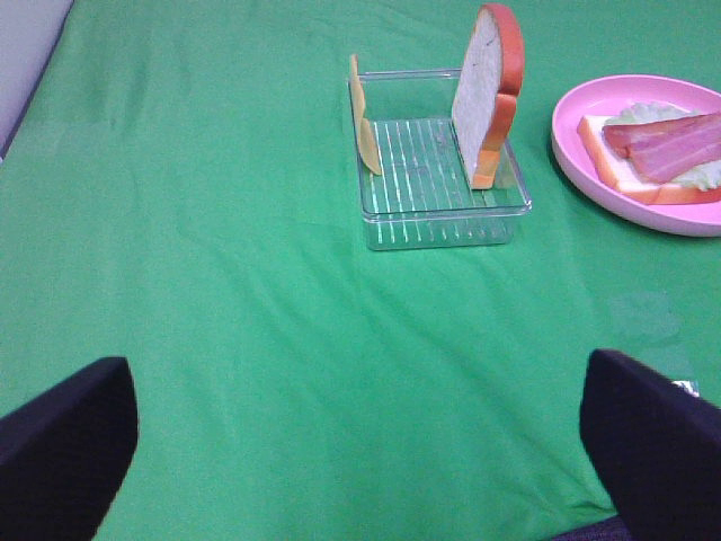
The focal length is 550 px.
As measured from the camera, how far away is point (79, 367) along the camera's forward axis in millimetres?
390

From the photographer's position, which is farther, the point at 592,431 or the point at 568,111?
the point at 568,111

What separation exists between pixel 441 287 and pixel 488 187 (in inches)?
4.69

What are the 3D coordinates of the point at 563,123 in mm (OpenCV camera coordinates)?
(200, -119, 546)

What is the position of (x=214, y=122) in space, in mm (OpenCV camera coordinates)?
(-146, -125, 565)

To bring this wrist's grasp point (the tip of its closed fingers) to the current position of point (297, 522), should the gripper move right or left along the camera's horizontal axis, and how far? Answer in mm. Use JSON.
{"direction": "left", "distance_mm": 35}

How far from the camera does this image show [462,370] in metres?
0.393

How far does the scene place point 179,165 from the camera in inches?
20.60

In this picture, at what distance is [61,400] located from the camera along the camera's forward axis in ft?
0.314

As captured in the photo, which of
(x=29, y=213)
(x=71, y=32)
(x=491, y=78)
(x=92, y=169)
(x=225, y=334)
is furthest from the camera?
(x=71, y=32)

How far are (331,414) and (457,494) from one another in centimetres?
9.3

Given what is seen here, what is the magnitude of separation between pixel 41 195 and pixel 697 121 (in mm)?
600

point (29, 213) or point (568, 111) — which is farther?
point (568, 111)

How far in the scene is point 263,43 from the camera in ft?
2.164

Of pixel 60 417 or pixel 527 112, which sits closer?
pixel 60 417

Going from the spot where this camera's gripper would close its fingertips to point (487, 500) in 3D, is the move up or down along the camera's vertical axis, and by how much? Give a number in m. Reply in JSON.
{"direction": "down", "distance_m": 0.122}

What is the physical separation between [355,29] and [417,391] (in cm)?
47.2

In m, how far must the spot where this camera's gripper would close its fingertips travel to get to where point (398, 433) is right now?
0.260

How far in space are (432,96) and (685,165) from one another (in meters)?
0.246

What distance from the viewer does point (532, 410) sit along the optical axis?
0.375m

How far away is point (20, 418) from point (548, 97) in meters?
0.601

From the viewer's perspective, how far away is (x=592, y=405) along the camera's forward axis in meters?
0.118

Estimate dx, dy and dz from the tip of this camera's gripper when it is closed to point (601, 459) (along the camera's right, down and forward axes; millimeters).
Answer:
(49, 12, -7)

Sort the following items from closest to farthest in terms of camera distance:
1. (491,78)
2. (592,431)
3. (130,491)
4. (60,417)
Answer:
(60,417) → (592,431) → (130,491) → (491,78)

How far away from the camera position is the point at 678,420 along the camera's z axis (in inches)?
3.54

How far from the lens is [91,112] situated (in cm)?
57.1

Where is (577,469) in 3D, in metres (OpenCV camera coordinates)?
(0.137, 0.140, 0.351)
